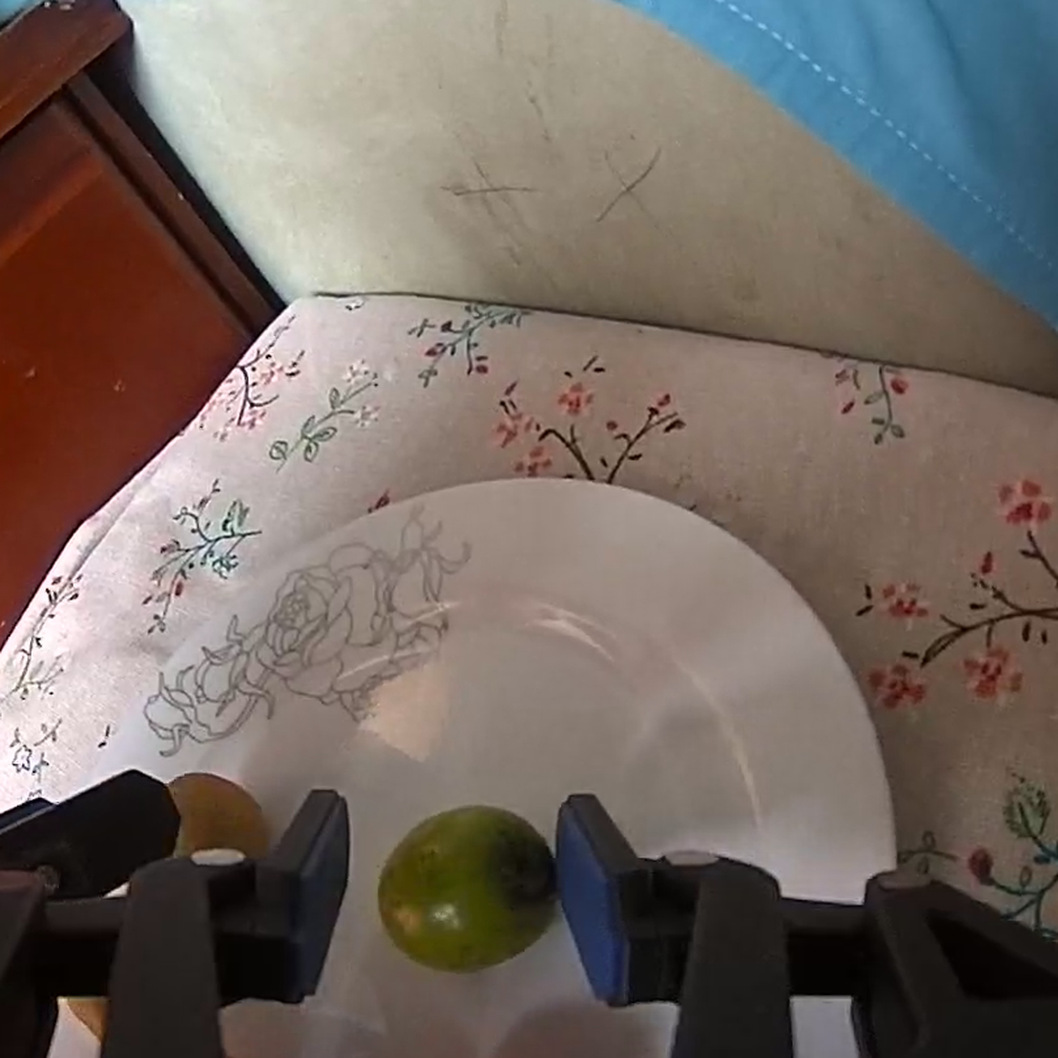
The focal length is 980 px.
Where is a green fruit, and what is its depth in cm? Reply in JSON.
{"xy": [467, 891], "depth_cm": 15.7}
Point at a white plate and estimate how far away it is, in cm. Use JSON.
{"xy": [504, 642], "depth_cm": 21.8}
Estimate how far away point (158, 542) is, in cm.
32.1
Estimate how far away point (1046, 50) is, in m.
0.121
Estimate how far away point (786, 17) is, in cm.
14.4
